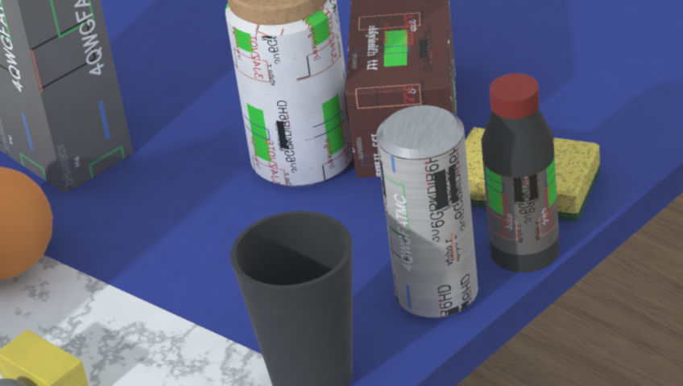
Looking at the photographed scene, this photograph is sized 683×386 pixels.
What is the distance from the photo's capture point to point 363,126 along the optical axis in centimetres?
133.1

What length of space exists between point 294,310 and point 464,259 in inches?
5.34

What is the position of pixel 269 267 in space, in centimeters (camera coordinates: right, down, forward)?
(-4.4, 4.5, 118.0)

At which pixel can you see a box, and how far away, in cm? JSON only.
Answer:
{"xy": [395, 67], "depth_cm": 133.4}

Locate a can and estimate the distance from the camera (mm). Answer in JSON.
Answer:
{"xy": [428, 211], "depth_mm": 1174}

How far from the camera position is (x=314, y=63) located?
1295 mm

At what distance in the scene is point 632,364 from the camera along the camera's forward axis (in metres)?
2.20

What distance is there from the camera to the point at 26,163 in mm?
1406

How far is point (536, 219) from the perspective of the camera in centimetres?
123.4

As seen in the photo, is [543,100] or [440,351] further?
[543,100]

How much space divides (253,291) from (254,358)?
0.349ft

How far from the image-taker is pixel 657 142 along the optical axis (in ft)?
4.44

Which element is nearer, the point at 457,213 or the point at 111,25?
the point at 457,213

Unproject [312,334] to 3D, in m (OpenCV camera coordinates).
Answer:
(-0.017, 0.083, 1.141)

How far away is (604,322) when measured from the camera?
2257 millimetres

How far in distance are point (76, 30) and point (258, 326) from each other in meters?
0.29

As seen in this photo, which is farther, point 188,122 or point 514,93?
point 188,122

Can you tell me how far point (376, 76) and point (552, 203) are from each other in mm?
167

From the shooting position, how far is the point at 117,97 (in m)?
1.38
